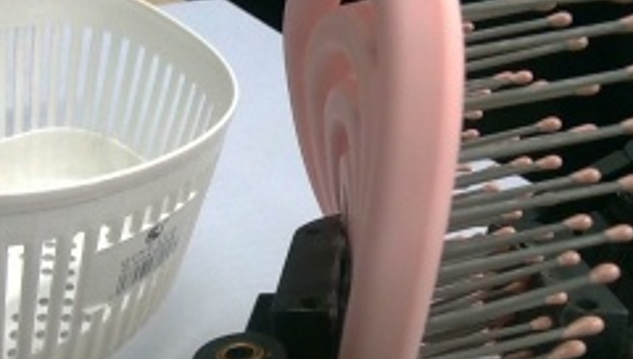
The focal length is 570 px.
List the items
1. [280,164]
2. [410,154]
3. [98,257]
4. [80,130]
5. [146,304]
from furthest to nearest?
[280,164] → [80,130] → [146,304] → [98,257] → [410,154]

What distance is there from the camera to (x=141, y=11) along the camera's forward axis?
0.857 feet

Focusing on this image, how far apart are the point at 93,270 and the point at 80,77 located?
0.423 feet

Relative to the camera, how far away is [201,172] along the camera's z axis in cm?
20.4

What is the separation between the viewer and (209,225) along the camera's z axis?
1.049ft

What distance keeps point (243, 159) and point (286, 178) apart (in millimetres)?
30

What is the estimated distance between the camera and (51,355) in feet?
0.64

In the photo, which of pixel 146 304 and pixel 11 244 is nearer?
pixel 11 244

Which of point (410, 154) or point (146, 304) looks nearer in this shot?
point (410, 154)

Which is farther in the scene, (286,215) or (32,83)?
(286,215)

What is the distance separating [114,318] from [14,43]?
0.401 feet

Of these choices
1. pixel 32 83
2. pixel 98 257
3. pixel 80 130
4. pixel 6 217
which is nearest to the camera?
pixel 6 217

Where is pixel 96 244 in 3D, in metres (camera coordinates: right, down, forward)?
(-0.064, 0.019, 0.175)

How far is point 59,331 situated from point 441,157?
0.17 meters

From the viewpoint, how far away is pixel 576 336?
0.236 feet

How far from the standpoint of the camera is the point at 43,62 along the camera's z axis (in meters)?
0.27

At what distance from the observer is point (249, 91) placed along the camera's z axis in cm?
46.0

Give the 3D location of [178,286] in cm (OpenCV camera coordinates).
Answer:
(-6.5, 5.1, 27.6)

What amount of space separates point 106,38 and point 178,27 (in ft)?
0.12

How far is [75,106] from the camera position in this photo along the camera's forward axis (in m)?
0.28

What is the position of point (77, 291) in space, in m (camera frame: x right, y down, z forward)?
(-0.073, 0.035, 0.182)

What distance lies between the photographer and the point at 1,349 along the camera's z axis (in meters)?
0.18

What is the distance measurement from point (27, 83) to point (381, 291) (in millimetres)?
249
